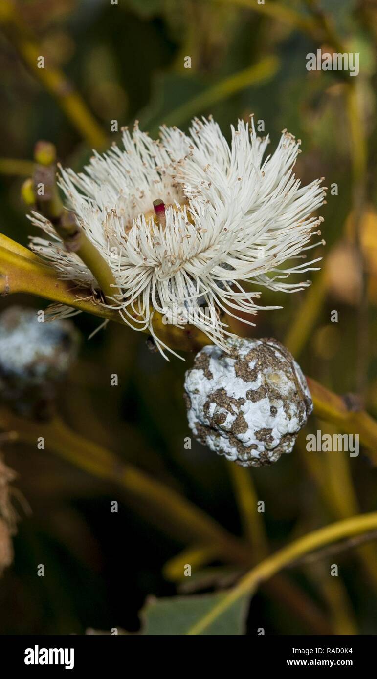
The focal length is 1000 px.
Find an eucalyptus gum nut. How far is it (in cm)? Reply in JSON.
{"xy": [247, 400], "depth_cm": 17.6}
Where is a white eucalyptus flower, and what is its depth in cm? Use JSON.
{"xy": [189, 224], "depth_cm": 17.7}
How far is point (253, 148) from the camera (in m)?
0.18
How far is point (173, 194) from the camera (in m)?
0.20
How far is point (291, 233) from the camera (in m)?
0.18
